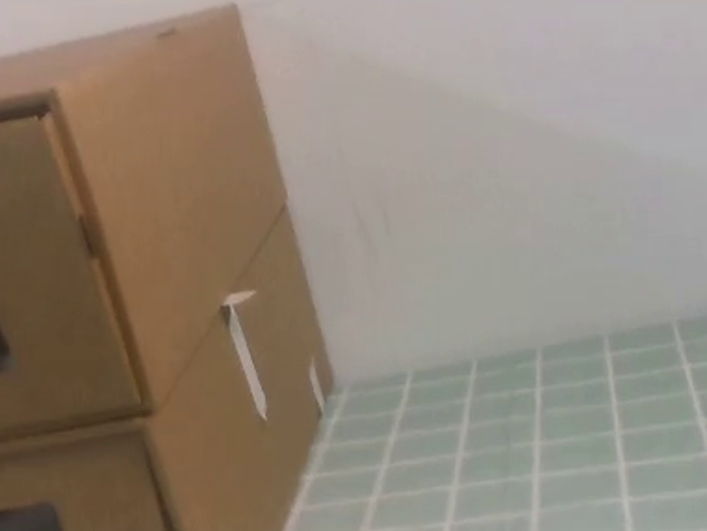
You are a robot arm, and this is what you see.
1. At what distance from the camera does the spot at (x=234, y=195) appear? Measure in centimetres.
The spot at (x=234, y=195) sits about 66.3 cm away.
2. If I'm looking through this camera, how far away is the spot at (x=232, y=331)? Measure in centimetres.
Close to 61.5 cm.
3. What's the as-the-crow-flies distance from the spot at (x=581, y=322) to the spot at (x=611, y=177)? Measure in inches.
~4.3 in
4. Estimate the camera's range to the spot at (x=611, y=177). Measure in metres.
Close to 0.779 m.
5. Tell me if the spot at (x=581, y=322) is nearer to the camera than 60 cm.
No
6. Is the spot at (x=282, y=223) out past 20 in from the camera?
Yes
